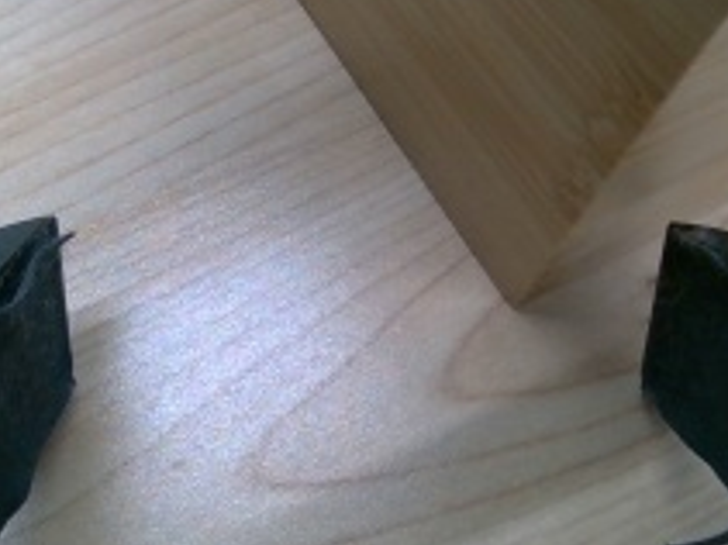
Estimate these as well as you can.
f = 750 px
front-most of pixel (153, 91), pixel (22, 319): pixel (22, 319)
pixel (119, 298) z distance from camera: 105 mm
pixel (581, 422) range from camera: 105 mm
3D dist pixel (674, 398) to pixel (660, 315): 13 mm
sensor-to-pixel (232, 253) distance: 109 mm
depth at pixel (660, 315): 91 mm
